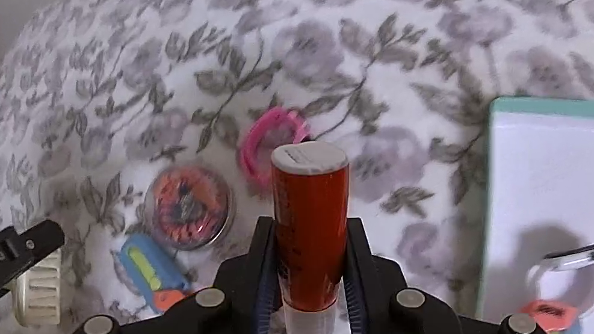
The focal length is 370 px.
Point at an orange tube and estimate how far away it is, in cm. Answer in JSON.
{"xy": [309, 174], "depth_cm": 9.1}
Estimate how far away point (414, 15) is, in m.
0.322
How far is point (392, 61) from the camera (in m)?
0.305
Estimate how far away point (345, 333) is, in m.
0.213
